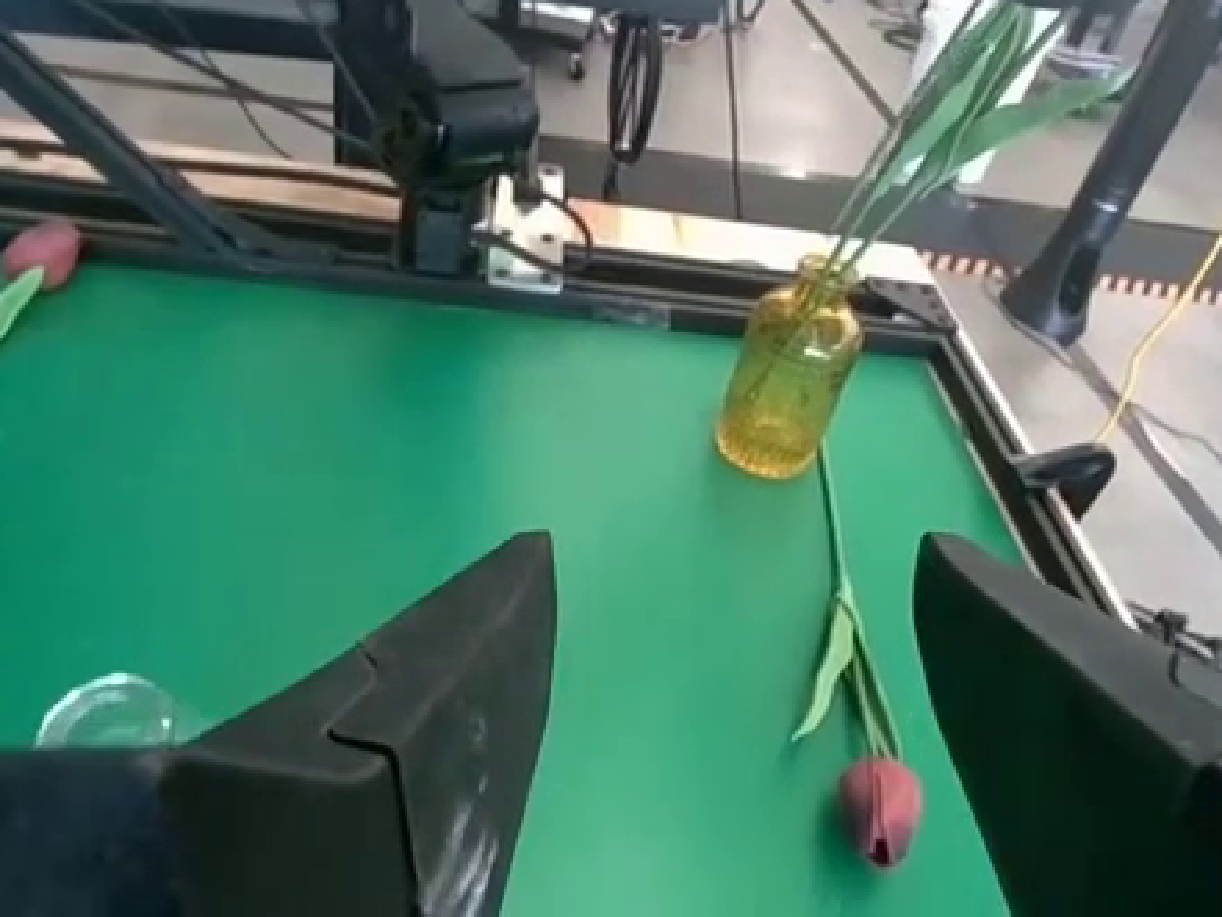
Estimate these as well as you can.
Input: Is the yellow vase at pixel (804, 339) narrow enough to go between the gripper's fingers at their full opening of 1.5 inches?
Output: no
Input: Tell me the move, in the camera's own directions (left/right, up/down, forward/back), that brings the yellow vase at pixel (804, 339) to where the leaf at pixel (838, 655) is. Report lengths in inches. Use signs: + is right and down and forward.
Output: (0.2, 6.1, -2.7)
